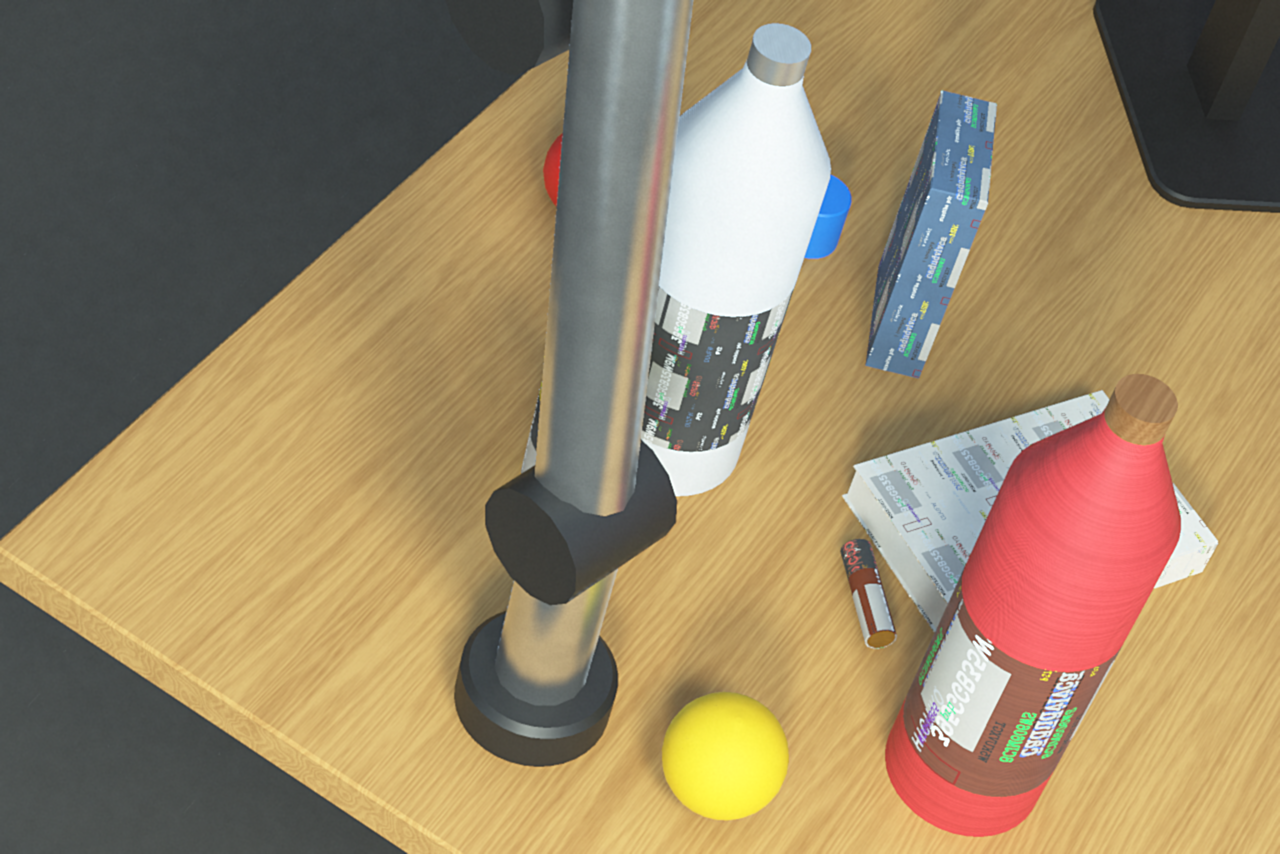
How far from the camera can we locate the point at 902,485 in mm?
1508

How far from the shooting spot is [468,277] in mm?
1594

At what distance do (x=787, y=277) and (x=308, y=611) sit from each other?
31.7cm

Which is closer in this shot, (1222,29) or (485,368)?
(485,368)

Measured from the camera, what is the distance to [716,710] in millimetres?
1336

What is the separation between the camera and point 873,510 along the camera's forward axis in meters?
1.509

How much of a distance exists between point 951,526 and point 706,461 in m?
0.147

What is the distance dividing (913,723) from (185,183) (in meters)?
1.280

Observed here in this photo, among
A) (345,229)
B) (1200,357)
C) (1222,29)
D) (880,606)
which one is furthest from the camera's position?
(345,229)

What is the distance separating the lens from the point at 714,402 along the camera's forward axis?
1449 mm

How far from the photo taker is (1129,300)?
5.538 feet

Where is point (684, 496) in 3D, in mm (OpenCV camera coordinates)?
(26, 41, 1511)

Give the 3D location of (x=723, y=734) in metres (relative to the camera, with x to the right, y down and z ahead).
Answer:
(0.043, 0.158, 1.326)

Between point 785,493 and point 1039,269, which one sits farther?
point 1039,269

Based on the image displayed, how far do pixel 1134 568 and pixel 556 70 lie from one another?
2.175ft

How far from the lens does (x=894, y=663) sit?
145.9 cm

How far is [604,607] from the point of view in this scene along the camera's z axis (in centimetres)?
131.2
